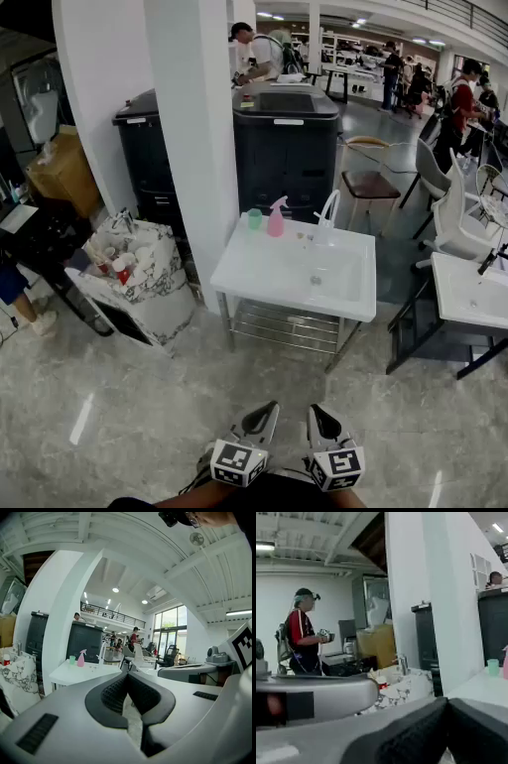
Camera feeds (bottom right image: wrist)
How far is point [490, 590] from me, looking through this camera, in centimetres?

approx. 89.8 centimetres

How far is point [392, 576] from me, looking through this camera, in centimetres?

approx. 178.6 centimetres

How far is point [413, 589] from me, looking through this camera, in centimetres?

approx. 188.9 centimetres

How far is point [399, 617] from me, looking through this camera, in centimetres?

approx. 182.6 centimetres

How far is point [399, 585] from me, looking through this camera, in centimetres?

approx. 181.8 centimetres

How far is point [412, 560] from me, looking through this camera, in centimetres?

approx. 188.1 centimetres

